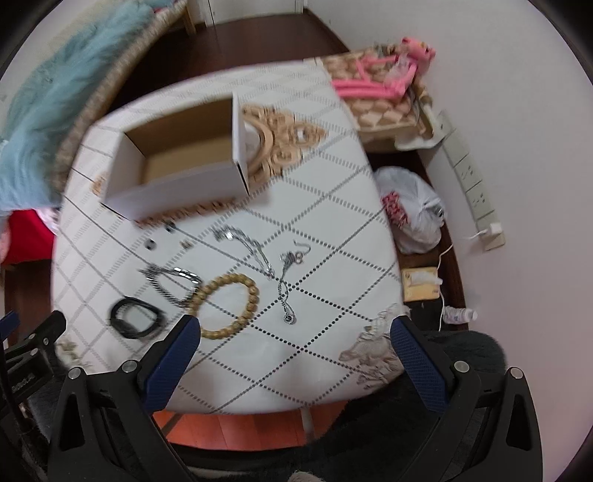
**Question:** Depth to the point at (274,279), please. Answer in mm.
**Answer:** 245

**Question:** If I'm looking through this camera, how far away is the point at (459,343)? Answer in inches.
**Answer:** 8.4

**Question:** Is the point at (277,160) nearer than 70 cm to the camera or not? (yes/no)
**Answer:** yes

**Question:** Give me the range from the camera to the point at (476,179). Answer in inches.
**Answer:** 18.2

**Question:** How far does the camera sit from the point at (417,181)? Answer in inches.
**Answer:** 23.9

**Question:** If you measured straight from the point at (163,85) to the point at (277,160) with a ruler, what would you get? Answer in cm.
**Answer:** 138.9

